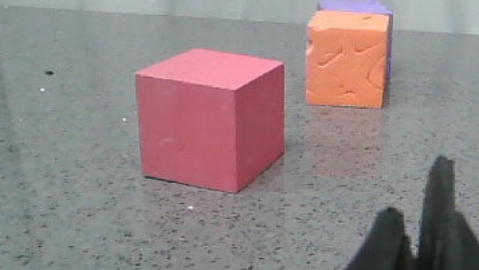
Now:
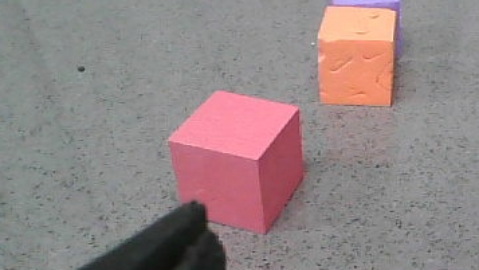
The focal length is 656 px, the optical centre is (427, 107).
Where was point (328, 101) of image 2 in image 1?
[313, 101]
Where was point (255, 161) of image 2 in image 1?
[233, 92]
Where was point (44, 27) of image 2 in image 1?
[17, 46]
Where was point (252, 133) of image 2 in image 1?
[231, 74]
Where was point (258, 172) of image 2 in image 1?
[234, 108]
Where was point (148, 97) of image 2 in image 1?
[118, 94]
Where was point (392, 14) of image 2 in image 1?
[385, 17]
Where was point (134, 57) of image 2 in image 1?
[109, 68]
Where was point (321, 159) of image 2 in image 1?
[304, 141]
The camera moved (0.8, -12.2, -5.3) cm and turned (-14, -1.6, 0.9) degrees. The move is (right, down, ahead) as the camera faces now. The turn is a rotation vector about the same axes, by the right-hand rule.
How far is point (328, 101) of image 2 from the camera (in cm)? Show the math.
In image 1: (313, 101)
Lens distortion: small
Without the rotation = (313, 101) rotated by (14, 1.6, -0.9) degrees = (327, -61)
Parallax in y = -61 - 101 = -162 px
Pixels from centre = -61 - 107 = -168 px
Depth = (focal length × move down - pixels from centre × move ahead) / parallax = (656 × (-12.2) - (-168) × (-5.3)) / (-162) = (-8003.2 - 890.4) / (-162) = -8893.6 / (-162) = 54.9 cm
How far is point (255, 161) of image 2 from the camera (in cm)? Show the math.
In image 1: (233, 92)
Lens distortion: small
Without the rotation = (233, 92) rotated by (14, 1.6, -0.9) degrees = (245, -69)
Parallax in y = -69 - 161 = -230 px
Pixels from centre = -69 - 107 = -176 px
Depth = (focal length × move down - pixels from centre × move ahead) / parallax = (656 × (-12.2) - (-176) × (-5.3)) / (-230) = (-8003.2 - 932.8) / (-230) = -8936 / (-230) = 38.9 cm
